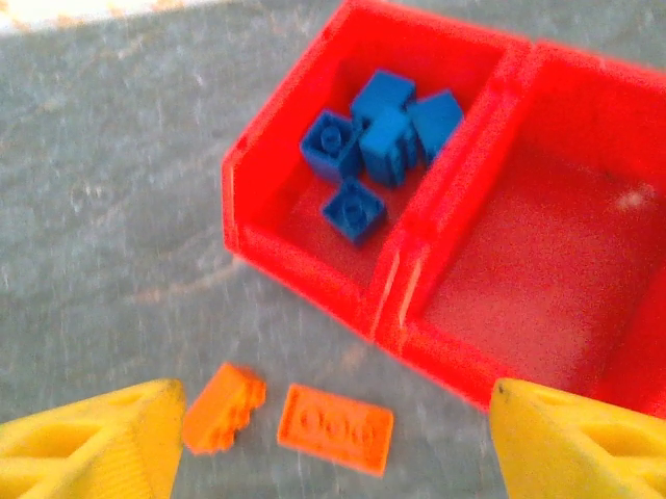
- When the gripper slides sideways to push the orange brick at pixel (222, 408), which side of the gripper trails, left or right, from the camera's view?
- Right
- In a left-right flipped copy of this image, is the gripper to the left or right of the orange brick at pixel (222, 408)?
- Left
